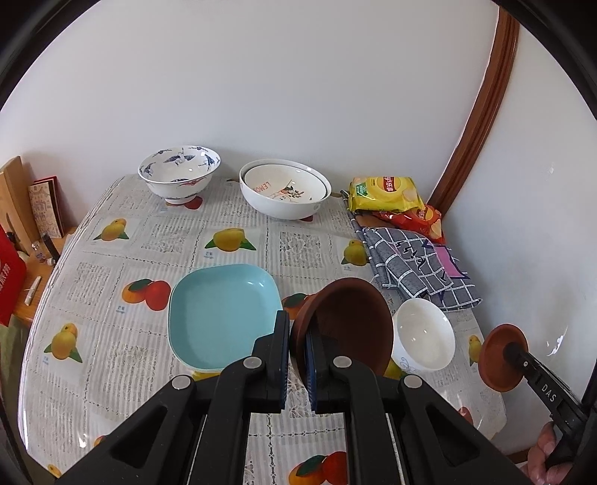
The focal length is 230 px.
**Question:** Nearer to camera: the spot at pixel (250, 281), or the spot at pixel (452, 135)?
**Answer:** The spot at pixel (250, 281).

**Question:** How far into the scene is the spot at pixel (407, 362), counting from the camera? Round it.
**Answer:** Depth: 10 inches.

**Question:** What depth would a depth sensor at the camera report for the spot at pixel (174, 164)? Round it.
**Answer:** Approximately 18 inches.

